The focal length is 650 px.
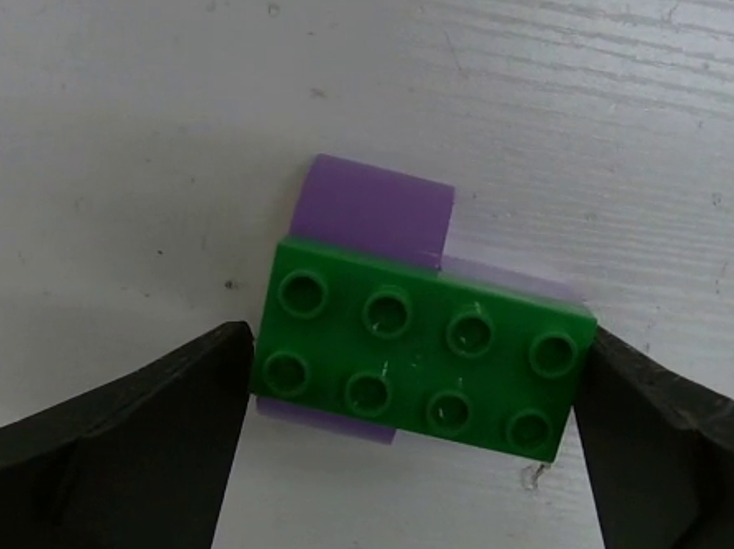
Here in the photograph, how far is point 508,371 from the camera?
0.12m

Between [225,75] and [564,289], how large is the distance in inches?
3.57

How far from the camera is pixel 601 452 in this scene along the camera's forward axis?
0.12m

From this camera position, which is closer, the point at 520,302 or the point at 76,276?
the point at 520,302

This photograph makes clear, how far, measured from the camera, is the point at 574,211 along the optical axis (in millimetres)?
143

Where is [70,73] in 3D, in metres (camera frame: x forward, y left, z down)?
(0.148, 0.065, -0.045)

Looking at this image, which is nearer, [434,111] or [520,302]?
[520,302]

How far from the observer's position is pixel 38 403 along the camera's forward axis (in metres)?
0.17

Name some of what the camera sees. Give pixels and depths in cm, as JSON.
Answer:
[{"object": "dark green brick", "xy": [423, 365], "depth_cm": 12.3}, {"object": "lilac brick", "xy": [378, 206], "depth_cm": 13.1}]

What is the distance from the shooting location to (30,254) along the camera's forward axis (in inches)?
6.23

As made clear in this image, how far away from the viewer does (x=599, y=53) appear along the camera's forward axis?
0.445 feet

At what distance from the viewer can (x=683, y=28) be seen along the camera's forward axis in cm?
13.3

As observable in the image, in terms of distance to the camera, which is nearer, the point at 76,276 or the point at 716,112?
the point at 716,112

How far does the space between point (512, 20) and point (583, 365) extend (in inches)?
2.94

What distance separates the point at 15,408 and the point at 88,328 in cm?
2.9

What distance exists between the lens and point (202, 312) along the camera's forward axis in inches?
6.18

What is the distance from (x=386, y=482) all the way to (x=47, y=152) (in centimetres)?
11.1

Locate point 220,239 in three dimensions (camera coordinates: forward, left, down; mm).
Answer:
(153, 34, -8)
